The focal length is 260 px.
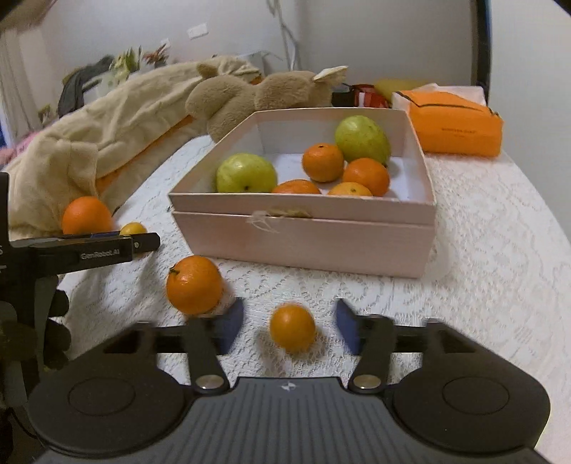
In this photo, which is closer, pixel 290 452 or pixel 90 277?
pixel 290 452

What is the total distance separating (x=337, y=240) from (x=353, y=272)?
34 mm

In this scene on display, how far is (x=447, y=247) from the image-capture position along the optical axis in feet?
0.66

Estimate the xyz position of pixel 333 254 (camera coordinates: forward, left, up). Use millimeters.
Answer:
(191, -32, -9)

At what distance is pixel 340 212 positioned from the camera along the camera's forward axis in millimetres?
166

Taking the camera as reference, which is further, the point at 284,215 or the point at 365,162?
the point at 365,162

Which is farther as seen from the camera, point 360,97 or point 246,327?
point 360,97

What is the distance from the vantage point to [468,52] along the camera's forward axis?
113.0cm

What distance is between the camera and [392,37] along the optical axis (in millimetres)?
1246

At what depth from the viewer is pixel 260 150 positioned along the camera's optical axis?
34.8cm

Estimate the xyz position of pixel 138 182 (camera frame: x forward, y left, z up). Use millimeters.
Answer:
(397, 255, 100)

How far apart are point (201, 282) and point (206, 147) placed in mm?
336

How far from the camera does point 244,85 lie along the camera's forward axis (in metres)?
0.36

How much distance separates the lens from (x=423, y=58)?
128.2 centimetres

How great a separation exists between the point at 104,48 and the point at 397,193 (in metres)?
2.81

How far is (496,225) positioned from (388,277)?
13.9cm

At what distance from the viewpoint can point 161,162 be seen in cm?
44.7

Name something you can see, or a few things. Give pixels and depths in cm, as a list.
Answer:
- brown plush toy (250, 93): 35.6 cm
- small orange (293, 327): 13.3 cm
- pink box (303, 246): 19.3 cm
- orange pouch (453, 123): 27.4 cm
- larger mandarin (195, 284): 17.8 cm
